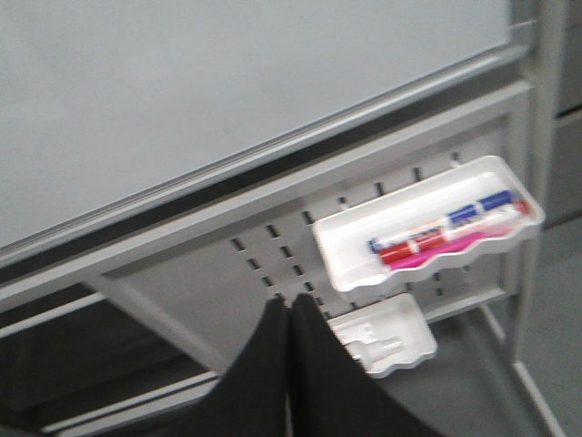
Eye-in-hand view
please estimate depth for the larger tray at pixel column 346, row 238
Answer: 45.1 centimeters
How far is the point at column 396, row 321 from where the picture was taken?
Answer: 60.7 centimeters
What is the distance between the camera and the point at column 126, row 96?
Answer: 31.0 centimeters
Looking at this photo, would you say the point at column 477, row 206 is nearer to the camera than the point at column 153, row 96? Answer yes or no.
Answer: no
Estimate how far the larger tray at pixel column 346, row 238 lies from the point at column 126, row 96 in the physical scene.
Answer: 24.5 centimeters
